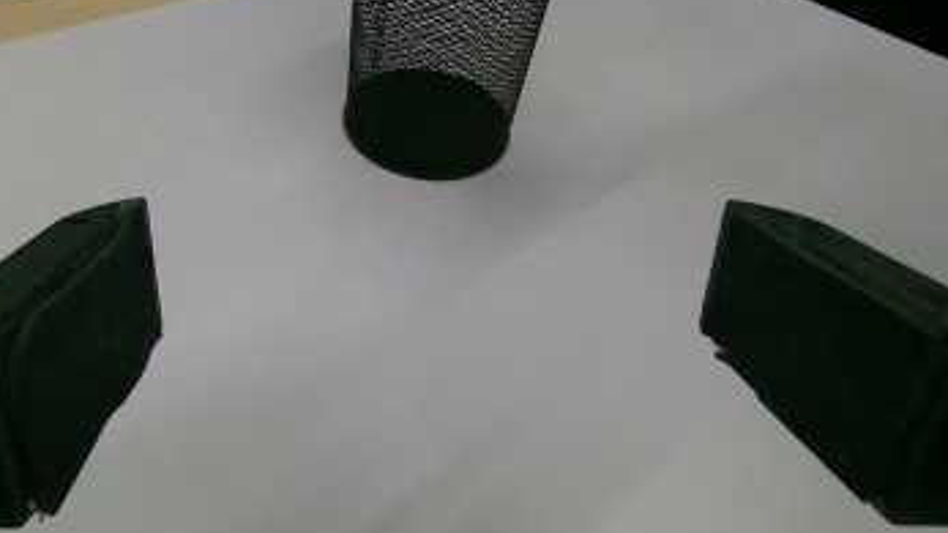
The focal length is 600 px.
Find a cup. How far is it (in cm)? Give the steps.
Position in the image: (449, 47)
Endpoints: (352, 36), (537, 39)
Size in pixels = √((537 - 352)² + (39 - 36)²) = 185 px
True size ≈ 7.6 cm
Depth = focal length × true size / size in pixels = 600 × 7.6 / 185 = 24.6 cm
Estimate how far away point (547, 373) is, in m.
0.211
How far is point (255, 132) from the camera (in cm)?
28.5
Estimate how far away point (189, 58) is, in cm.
32.0
